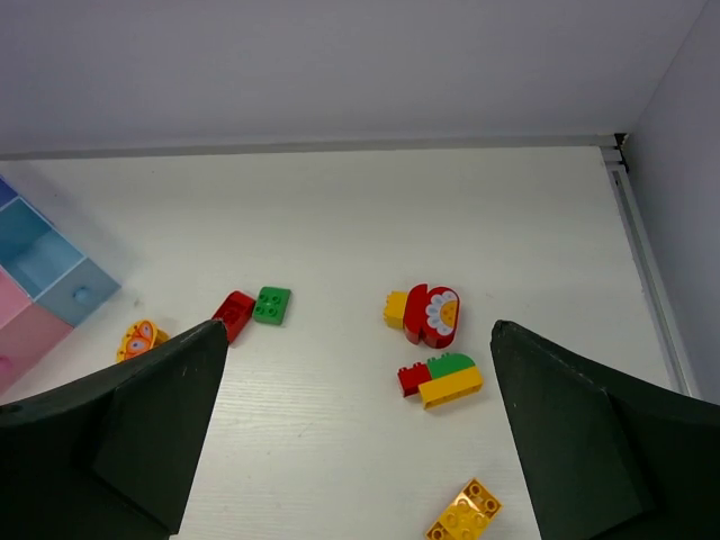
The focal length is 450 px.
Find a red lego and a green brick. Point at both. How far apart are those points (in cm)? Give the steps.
Red lego: pixel (236, 309), depth ≈ 52.3 cm
Green brick: pixel (273, 298), depth ≈ 52.8 cm
Difference across the image ≈ 4.5 cm
Depth difference = 52.8 − 52.3 = 0.5 cm
Distance = √(difference across the image² + depth difference²) = √(4.5² + 0.5²) = 4.5 cm
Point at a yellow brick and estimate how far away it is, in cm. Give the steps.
Position in the image: (456, 385)
Edges: (422, 397), (480, 376)
Span in pixels = √((480 − 422)² + (397 − 376)²) = 62 px
True span ≈ 6.3 cm
Depth = focal length × true span ÷ span in pixels = 450 × 6.3 ÷ 62 = 45.7 cm
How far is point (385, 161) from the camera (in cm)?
64.7
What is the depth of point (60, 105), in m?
0.66
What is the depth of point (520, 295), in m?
0.52
